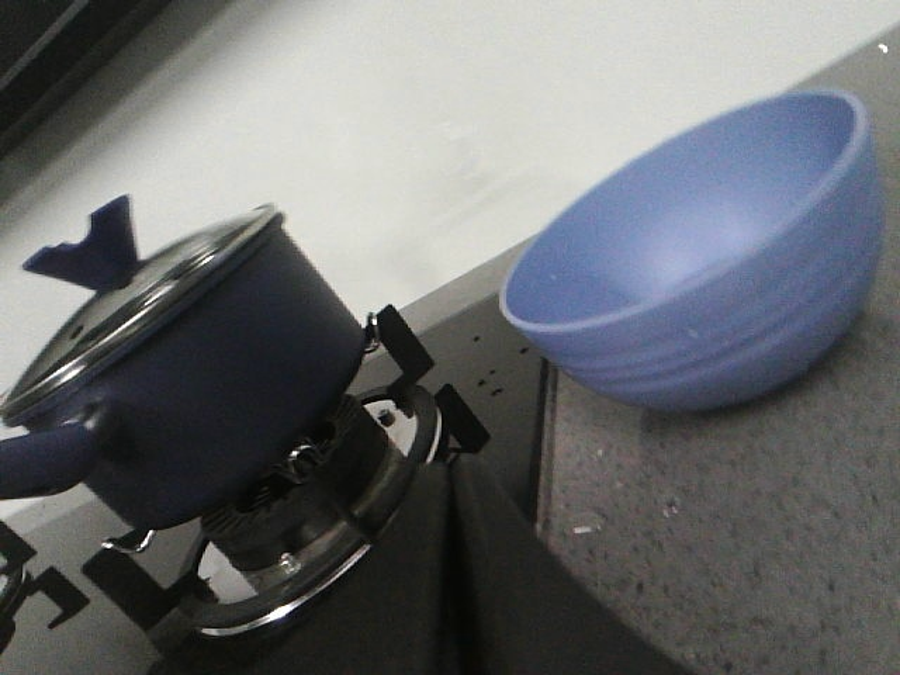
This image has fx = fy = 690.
how far left-right is the light blue bowl at <692, 284> relative to the hand right by 7.1 cm
how far left-right is the pot at <211, 350> relative to the hand left by 10.2 cm
How much approach distance remains between the fingertips and the pot at <211, 350>? 17.5 cm
How far does the camera sit from the light blue bowl at <692, 284>? 20.5 cm
in gripper frame, up/down to the light blue bowl at <692, 284>? up by 1.0 cm
